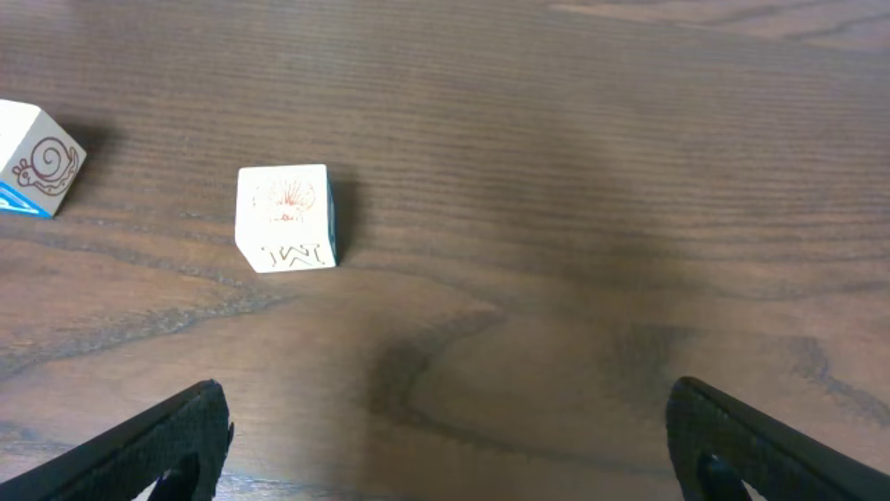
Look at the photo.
Q: How far apart are the fingertips and the block near (42, 155)? Tell me briefly.
A: Around 17.1 centimetres to the block near (42, 155).
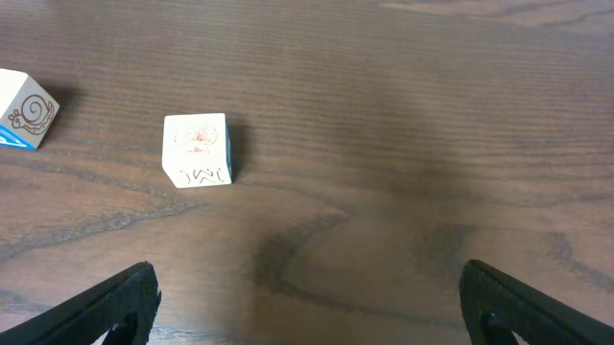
Q: How far apart are the fingertips and the block near (29, 106)? Tell me briefly.
A: Around 17.1 centimetres to the block near (29, 106).
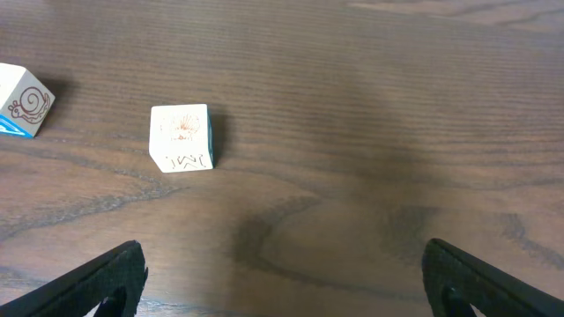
Q: How far apart are the fingertips and the block near (26, 98)? Tell me briefly.
A: Around 17.1 centimetres to the block near (26, 98).
